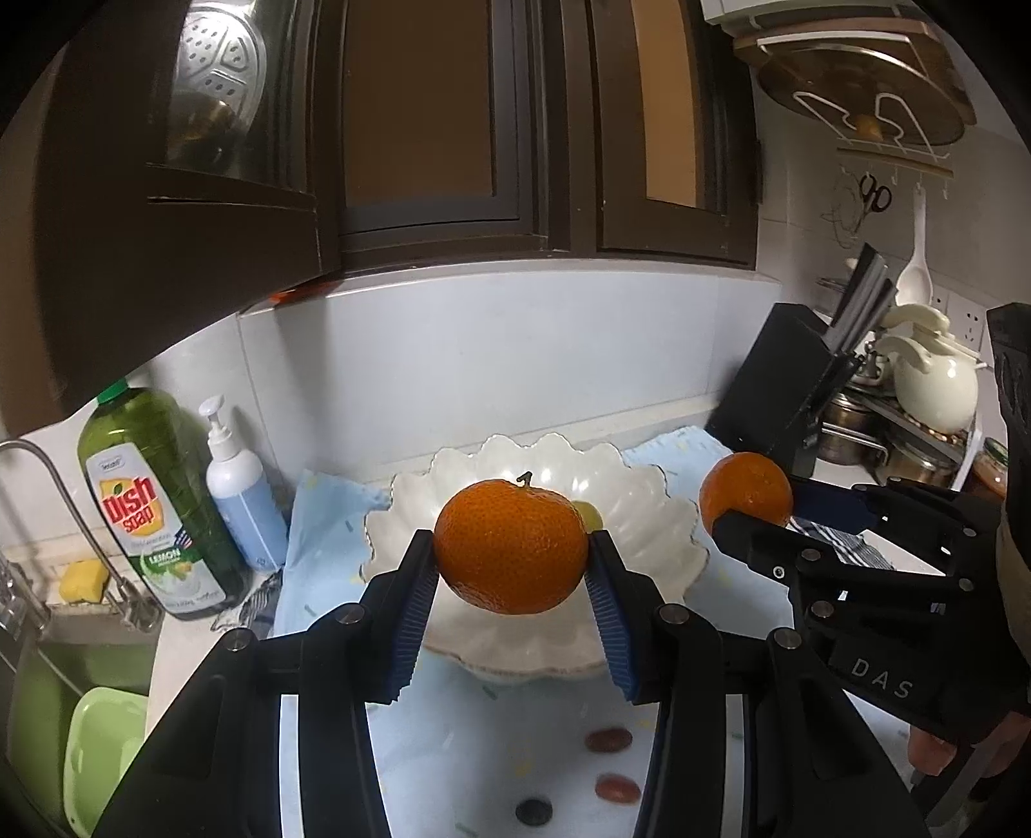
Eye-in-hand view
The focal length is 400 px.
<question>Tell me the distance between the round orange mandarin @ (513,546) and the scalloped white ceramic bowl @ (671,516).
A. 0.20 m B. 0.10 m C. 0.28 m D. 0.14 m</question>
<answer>C</answer>
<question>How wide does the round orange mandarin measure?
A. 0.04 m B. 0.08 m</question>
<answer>A</answer>
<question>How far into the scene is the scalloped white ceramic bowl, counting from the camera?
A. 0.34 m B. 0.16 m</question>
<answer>A</answer>
